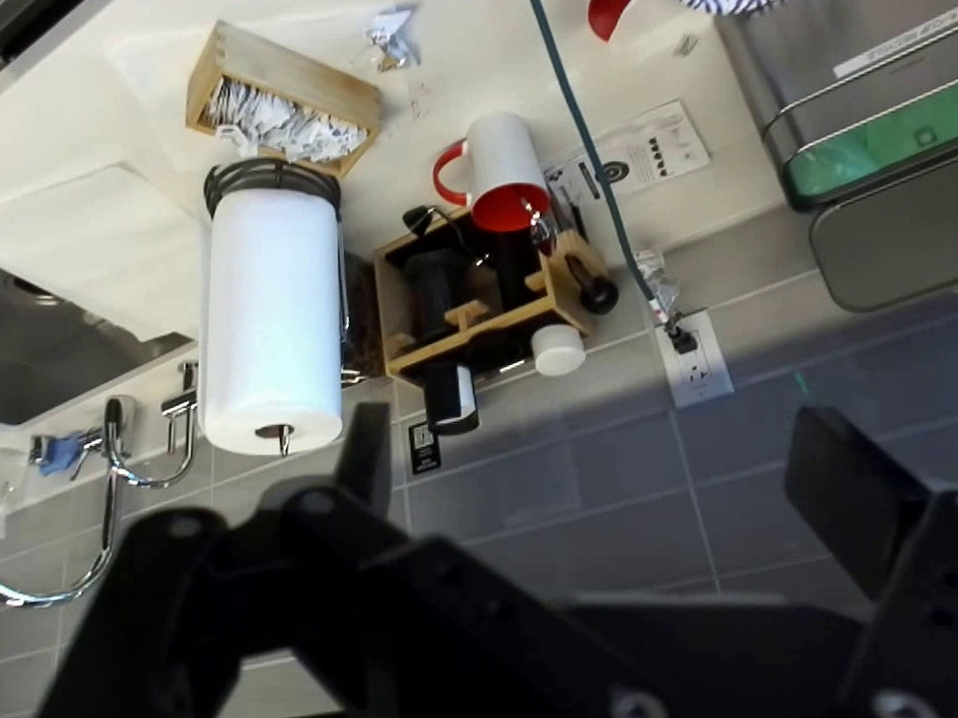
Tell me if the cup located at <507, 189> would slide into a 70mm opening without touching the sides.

Nope.

